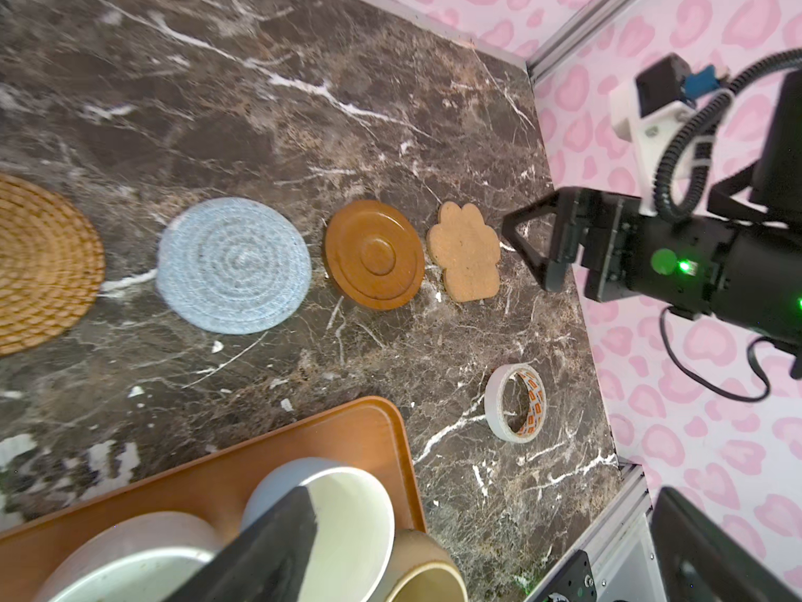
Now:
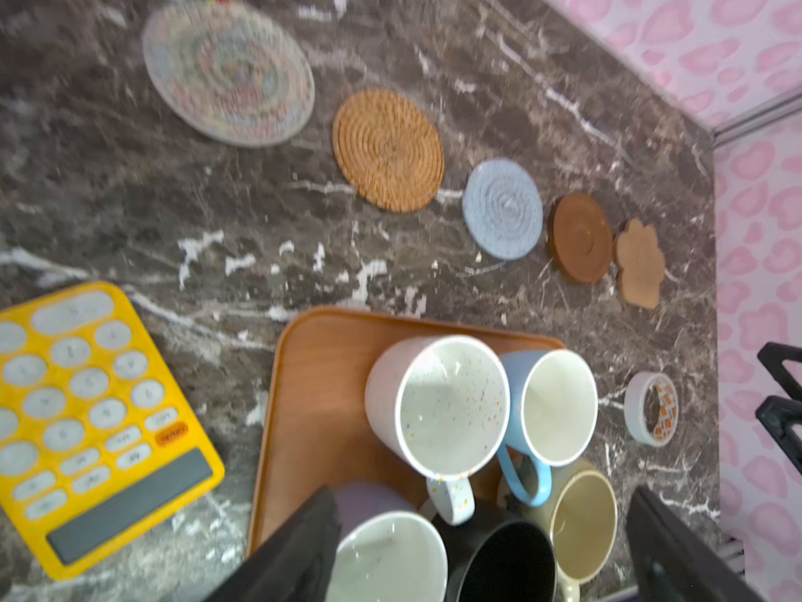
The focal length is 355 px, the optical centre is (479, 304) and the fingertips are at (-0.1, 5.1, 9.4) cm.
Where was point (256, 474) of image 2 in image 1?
out of view
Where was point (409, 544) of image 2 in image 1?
out of view
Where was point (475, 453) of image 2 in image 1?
out of view
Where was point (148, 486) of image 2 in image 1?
out of view
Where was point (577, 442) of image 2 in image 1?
[375, 570]
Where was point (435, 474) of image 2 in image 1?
out of view
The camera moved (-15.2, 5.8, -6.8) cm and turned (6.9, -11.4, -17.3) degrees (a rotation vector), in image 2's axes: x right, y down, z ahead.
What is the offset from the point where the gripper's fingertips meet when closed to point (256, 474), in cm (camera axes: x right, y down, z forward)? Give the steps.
In image 1: out of view, so can't triangulate
Depth by eye ≈ 25.8 cm
Right of the camera ≈ -16.3 cm
Down from the camera ≈ 11.6 cm
Offset = (right, down, depth) − fingertips = (-16.3, 11.6, 25.8) − (-0.1, 5.1, 9.4) = (-16.2, 6.5, 16.4) cm
Between the fingers? no
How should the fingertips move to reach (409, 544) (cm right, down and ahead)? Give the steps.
In image 1: out of view, so can't triangulate
Depth by eye ≈ 24.1 cm
Right of the camera ≈ -4.7 cm
Down from the camera ≈ 15.3 cm
Offset = (right, down, depth) − fingertips = (-4.7, 15.3, 24.1) − (-0.1, 5.1, 9.4) = (-4.6, 10.2, 14.7) cm
Between the fingers? no
